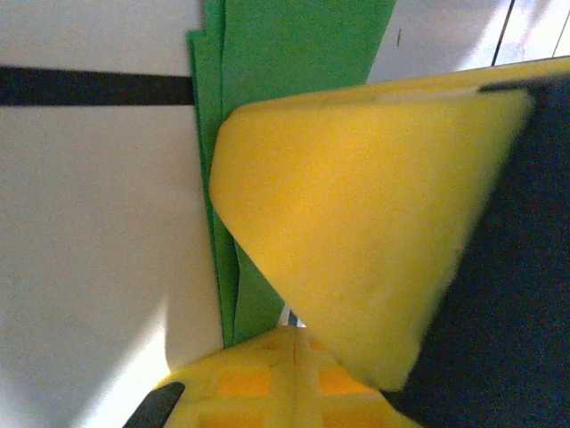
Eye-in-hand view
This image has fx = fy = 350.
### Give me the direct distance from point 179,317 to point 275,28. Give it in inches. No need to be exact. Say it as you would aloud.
Two inches

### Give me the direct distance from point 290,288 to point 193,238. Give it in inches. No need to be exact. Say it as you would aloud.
One inch

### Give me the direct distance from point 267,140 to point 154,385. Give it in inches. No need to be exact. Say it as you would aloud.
Two inches

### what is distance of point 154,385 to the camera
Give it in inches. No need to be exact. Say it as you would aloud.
Three inches

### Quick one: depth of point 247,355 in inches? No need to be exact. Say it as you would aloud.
Three inches

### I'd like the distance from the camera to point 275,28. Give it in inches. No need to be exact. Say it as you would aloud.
Two inches

